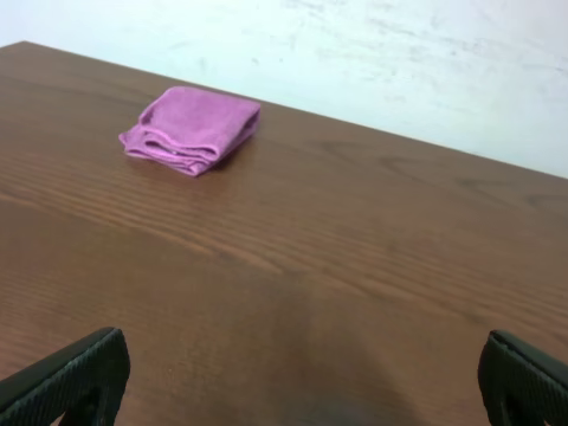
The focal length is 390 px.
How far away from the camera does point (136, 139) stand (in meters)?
0.43

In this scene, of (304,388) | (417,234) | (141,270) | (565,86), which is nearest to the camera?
(304,388)

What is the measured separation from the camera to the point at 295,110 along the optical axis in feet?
2.02

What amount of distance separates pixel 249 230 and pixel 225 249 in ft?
0.12

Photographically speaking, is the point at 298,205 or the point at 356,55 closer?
the point at 298,205

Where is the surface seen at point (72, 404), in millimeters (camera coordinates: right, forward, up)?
(-41, 76, -37)

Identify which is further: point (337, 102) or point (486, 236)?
point (337, 102)

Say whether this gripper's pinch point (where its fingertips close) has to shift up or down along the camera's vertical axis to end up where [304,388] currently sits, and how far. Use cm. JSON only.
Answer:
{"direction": "down", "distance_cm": 8.3}

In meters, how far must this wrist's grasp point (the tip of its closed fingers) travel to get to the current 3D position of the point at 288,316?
0.21

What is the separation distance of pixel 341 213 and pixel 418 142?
0.851 feet

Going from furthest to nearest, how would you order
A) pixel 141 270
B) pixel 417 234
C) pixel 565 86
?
pixel 565 86, pixel 417 234, pixel 141 270

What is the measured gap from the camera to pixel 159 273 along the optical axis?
315 millimetres

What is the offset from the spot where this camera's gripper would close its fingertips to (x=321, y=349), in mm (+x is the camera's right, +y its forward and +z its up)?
(24, 186, -66)

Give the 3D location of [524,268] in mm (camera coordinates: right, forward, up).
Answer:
(254, 391, -58)

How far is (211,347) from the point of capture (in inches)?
10.61

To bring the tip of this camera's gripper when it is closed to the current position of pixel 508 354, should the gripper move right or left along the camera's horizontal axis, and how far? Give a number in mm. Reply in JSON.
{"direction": "right", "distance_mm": 45}

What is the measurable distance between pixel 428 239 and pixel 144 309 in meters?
0.29

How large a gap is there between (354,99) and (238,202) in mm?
319

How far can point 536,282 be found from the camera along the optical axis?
37.5 centimetres

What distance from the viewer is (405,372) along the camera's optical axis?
0.28 meters

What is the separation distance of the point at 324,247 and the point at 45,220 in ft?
0.82

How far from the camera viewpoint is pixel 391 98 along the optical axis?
0.60 metres

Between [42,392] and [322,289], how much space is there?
0.27 m

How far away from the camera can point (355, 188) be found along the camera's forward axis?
0.46m

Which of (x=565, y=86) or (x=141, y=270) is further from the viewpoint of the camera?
(x=565, y=86)

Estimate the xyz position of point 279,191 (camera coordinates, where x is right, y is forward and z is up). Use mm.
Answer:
(-4, 432, 25)

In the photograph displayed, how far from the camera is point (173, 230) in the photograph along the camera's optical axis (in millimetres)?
357
